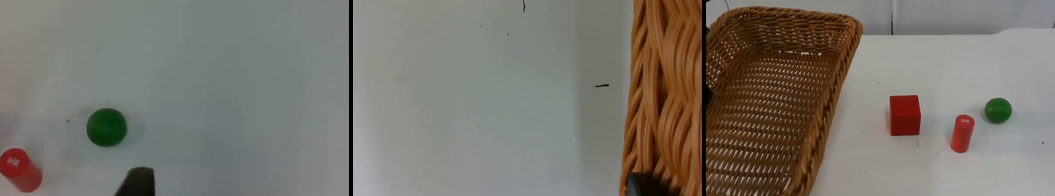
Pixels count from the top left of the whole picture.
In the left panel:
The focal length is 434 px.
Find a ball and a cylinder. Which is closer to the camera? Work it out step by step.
Ball: at (106, 127), depth: about 47.6 cm
Cylinder: at (19, 170), depth: about 42.4 cm
Compare the depths: 42.4 < 47.6
Answer: cylinder
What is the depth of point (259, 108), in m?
0.533
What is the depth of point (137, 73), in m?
0.555
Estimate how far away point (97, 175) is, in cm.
48.4
